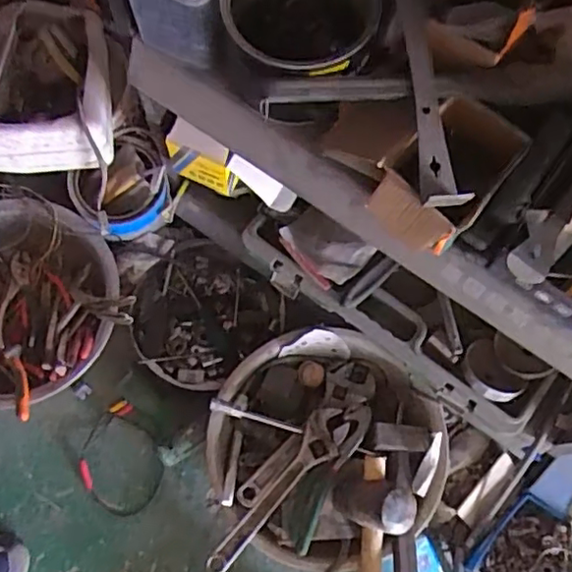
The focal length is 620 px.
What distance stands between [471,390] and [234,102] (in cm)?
51.8

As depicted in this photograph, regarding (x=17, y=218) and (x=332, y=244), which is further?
(x=17, y=218)

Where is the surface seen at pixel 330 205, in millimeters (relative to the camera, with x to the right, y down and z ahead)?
(48, -87, 678)

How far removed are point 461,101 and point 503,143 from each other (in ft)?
0.19

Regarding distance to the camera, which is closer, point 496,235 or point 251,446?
point 496,235

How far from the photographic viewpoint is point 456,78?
23.58 inches

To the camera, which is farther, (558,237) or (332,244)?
(332,244)

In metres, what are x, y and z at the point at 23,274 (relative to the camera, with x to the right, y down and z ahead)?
(-0.450, -0.019, 1.059)

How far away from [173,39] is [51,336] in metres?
0.54

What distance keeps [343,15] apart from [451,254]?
284mm

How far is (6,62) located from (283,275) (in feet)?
1.78

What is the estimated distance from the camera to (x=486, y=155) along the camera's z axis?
2.004 feet

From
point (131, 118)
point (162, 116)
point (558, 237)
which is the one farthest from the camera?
point (131, 118)

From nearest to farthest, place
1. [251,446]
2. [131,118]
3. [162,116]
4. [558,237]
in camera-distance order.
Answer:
[558,237] → [162,116] → [251,446] → [131,118]

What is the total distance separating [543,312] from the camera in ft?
2.00

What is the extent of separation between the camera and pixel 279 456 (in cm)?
92.6

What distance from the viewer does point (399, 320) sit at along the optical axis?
3.033ft

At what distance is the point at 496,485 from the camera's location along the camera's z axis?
0.94 metres

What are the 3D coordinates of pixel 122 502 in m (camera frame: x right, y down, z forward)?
(-0.263, 0.349, 0.988)

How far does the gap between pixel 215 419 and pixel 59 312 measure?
13.01 inches

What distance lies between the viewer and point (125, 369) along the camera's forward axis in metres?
1.03

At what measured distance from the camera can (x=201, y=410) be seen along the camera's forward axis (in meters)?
1.00

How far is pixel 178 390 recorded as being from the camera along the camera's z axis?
40.24 inches
